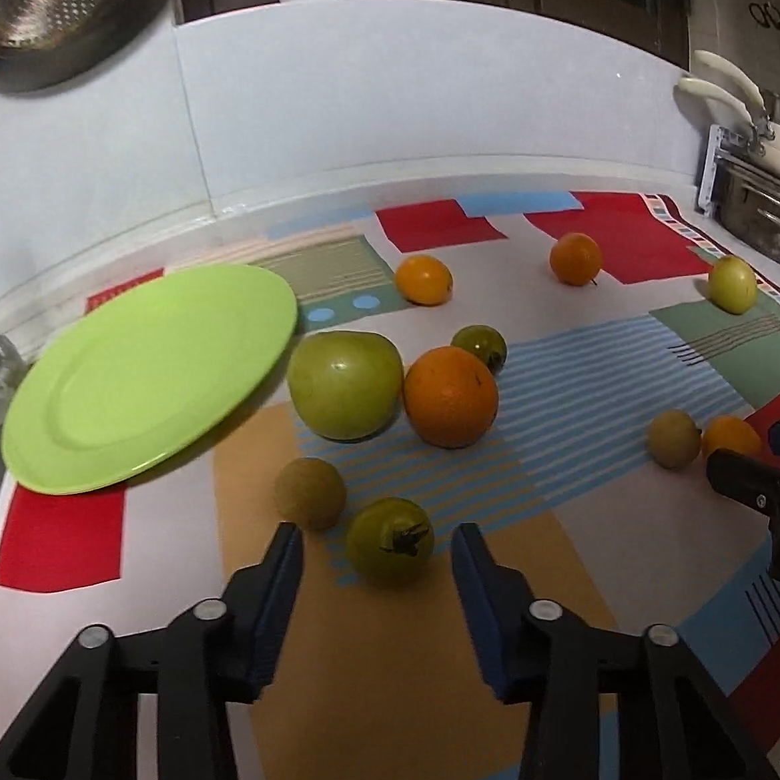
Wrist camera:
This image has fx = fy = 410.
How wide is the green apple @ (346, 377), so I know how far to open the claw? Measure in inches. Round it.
Around 2 in across.
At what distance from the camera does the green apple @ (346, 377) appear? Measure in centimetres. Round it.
The camera is 16 cm from the green apple @ (346, 377).
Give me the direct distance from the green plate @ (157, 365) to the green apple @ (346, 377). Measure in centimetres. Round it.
Straight line: 15 cm.
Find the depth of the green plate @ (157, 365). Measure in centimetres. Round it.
I'd estimate 24 cm.
